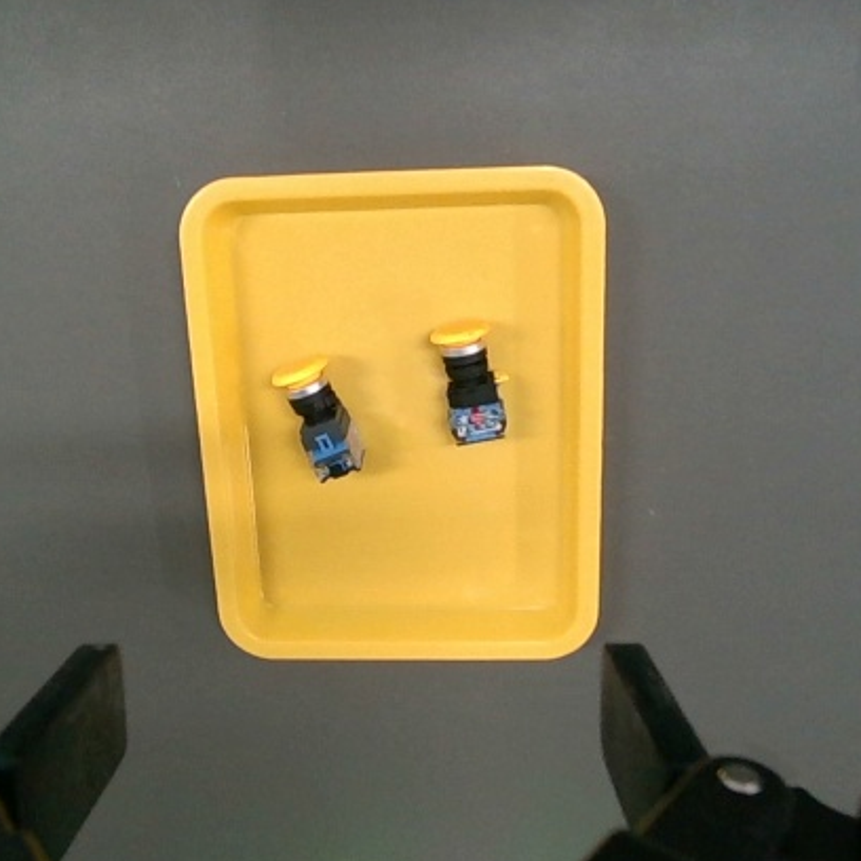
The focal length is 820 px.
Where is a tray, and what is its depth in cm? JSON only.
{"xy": [448, 551], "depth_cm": 58.6}
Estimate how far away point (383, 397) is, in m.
0.561
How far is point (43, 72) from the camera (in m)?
0.526
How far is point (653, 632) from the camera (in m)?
0.590
